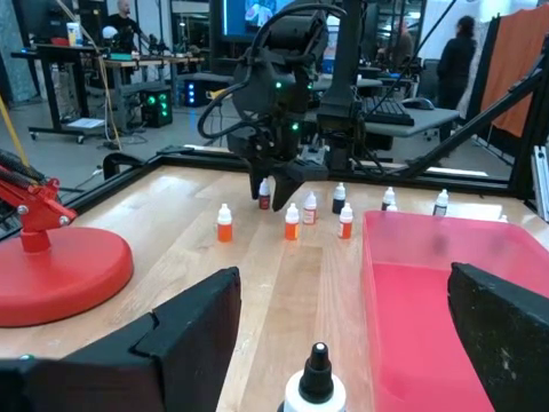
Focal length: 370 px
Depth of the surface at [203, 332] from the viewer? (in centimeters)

7.9

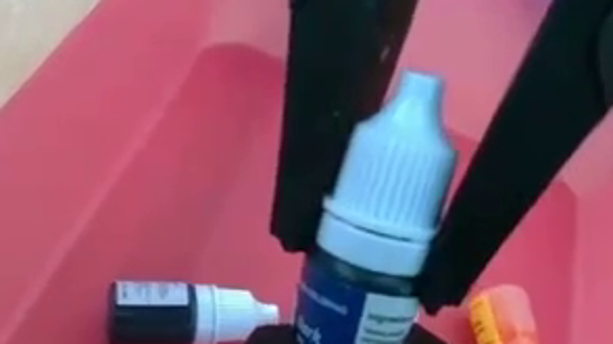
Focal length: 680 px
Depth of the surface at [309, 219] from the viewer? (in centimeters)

8.5

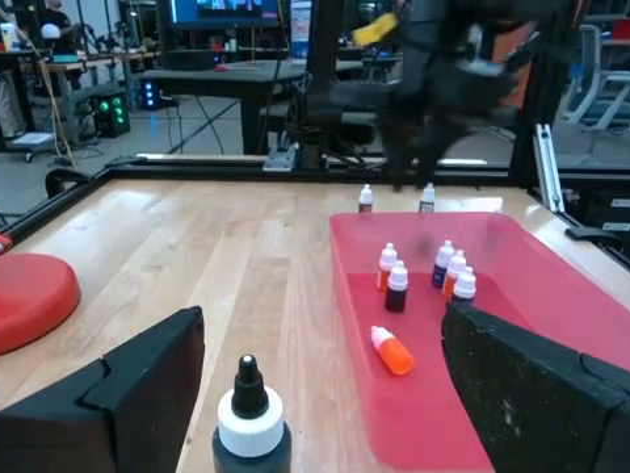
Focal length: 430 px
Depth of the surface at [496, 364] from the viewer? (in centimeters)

8.5

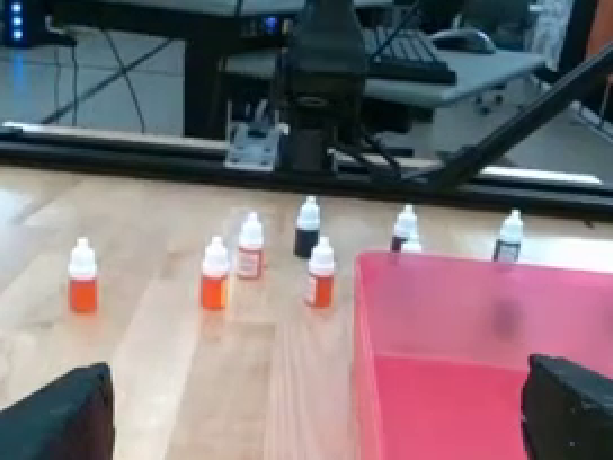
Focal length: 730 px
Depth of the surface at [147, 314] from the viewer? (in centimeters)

49.6

